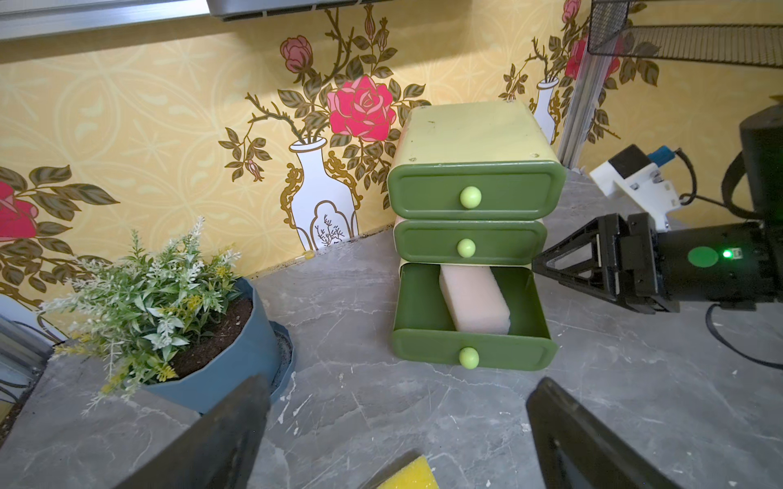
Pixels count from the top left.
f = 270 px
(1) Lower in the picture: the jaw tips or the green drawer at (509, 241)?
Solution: The jaw tips
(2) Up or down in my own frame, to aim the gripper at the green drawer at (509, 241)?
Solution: Down
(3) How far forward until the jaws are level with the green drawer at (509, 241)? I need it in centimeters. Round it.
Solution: 23 cm
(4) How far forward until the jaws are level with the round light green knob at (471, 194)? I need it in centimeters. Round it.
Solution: 22 cm
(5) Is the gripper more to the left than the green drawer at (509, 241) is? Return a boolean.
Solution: True
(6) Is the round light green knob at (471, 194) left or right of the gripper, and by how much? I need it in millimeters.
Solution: 85 mm right
